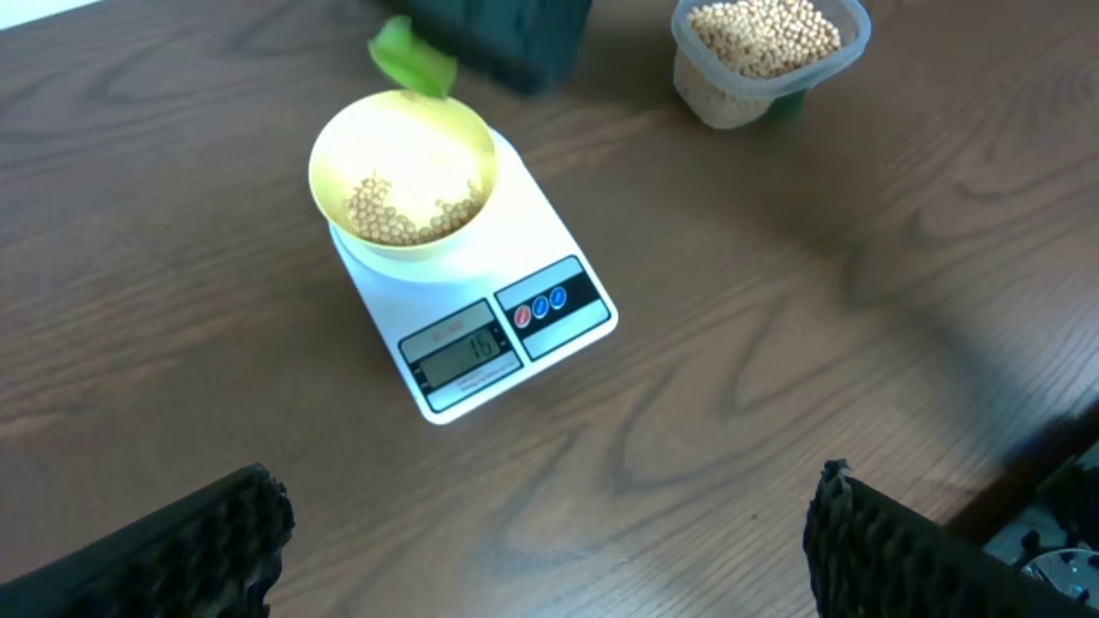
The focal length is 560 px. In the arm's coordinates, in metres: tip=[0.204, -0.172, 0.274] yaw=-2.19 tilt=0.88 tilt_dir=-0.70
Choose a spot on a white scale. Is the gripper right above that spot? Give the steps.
White scale: at (486, 311)
Where the gripper would land: (509, 542)
Offset right in the picture ~ -0.022 m
Offset up in the picture ~ 0.146 m
Picture right, in the arm's axes = (cos(yaw), sin(yaw)) = (cos(-2.19), sin(-2.19)) = (-0.580, -0.814)
Picture up, in the arm's axes = (-sin(yaw), cos(yaw)) = (0.814, -0.580)
Move = offset right * picture right + offset up * picture up = -0.022 * (-0.580, -0.814) + 0.146 * (0.814, -0.580) = (0.132, -0.067) m
Target = tip + move = (0.204, -0.172) + (0.132, -0.067) = (0.336, -0.239) m
Distance to move = sqrt(0.132**2 + (-0.067)**2) = 0.148 m
Lined up (within 0.02 m)? 0.148 >= 0.02, so no
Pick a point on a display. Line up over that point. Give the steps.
Display: at (474, 349)
Where the gripper would land: (509, 542)
Offset right in the picture ~ -0.029 m
Offset up in the picture ~ 0.120 m
Picture right, in the arm's axes = (cos(yaw), sin(yaw)) = (cos(-2.19), sin(-2.19)) = (-0.580, -0.814)
Picture up, in the arm's axes = (-sin(yaw), cos(yaw)) = (0.814, -0.580)
Move = offset right * picture right + offset up * picture up = -0.029 * (-0.580, -0.814) + 0.120 * (0.814, -0.580) = (0.114, -0.046) m
Target = tip + move = (0.204, -0.172) + (0.114, -0.046) = (0.318, -0.218) m
Distance to move = sqrt(0.114**2 + (-0.046)**2) = 0.123 m
Lined up before the move (within 0.02 m)? 0.123 >= 0.02, so no
